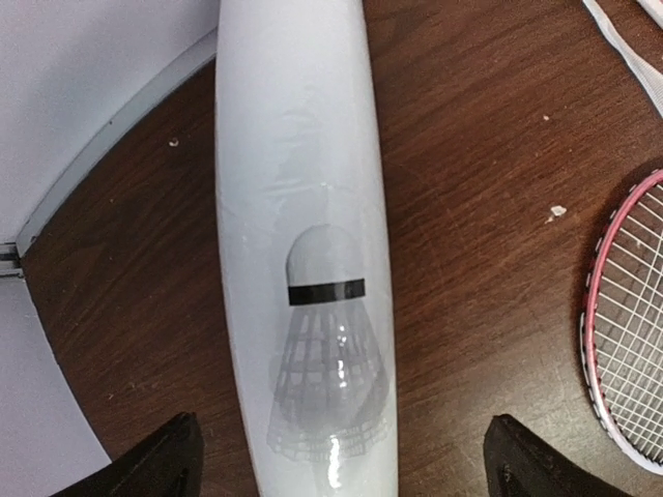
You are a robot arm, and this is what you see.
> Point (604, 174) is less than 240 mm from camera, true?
yes
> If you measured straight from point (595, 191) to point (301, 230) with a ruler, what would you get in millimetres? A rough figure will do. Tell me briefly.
roughly 149 mm
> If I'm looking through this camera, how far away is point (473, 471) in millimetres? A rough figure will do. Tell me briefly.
Its depth is about 163 mm.
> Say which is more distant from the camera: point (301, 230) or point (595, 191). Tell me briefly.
Point (595, 191) is the more distant one.
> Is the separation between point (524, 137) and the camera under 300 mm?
yes
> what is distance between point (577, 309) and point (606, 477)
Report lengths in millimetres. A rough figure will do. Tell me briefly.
Around 123 mm, point to point.
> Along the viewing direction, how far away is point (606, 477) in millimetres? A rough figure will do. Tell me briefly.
The camera is 146 mm from point (606, 477).
